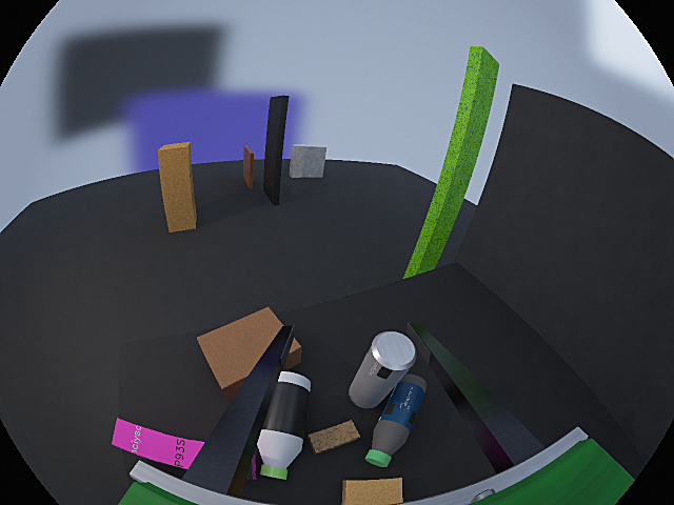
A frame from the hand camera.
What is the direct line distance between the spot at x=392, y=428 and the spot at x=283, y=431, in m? 0.131 metres
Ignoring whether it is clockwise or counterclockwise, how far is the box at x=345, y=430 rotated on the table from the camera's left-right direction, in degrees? 23 deg
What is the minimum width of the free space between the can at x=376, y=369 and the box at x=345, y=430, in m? 0.030 metres
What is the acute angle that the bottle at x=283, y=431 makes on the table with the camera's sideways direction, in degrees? 87 deg
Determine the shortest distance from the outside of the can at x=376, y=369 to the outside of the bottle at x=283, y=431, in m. 0.058 metres
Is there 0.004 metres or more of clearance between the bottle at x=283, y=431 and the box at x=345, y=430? yes
